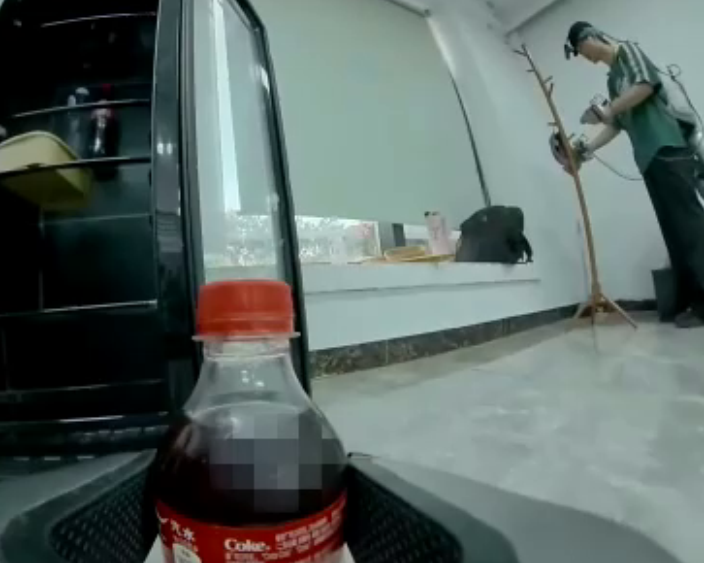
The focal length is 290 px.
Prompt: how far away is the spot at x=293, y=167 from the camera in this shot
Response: 1.23m

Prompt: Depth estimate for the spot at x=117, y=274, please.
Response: 0.46m

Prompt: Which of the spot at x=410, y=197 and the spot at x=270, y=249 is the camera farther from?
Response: the spot at x=410, y=197

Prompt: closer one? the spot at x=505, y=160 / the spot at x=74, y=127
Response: the spot at x=74, y=127

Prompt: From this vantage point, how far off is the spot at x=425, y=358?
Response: 1.21m

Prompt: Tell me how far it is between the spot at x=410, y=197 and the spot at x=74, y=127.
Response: 1.50m

